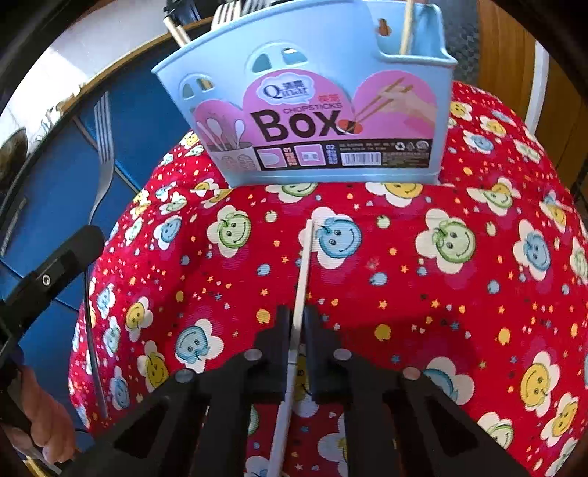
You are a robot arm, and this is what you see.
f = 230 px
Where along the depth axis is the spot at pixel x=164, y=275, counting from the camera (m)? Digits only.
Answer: 0.170
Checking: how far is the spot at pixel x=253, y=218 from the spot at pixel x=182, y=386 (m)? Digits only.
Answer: 0.120
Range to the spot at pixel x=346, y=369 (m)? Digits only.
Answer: 0.071
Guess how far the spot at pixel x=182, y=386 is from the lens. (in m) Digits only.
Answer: 0.059
